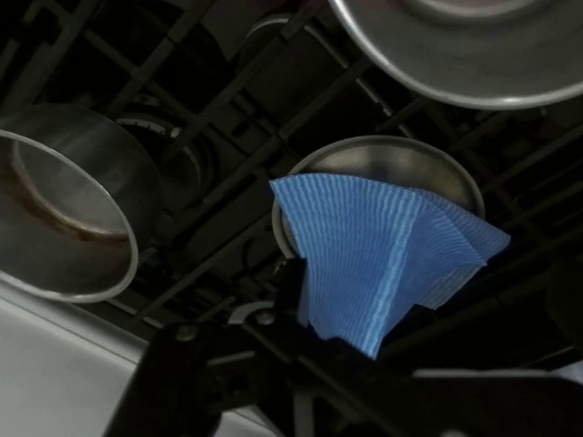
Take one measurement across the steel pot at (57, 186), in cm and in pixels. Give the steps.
Actual size: about 15.5 cm
Opposite edges: (57, 105), (57, 300)
Size in pixels = 300 - 105 = 195 px
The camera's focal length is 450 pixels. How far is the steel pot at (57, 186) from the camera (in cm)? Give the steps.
Distance = focal length * actual size / size in pixels = 450 * 15.5 / 195 = 35.8 cm
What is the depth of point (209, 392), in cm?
11.1
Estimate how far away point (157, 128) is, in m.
0.384
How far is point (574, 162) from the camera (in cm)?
37.6
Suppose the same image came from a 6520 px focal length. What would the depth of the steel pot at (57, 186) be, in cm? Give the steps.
Distance = focal length * actual size / size in pixels = 6520 * 15.5 / 195 = 518.3 cm
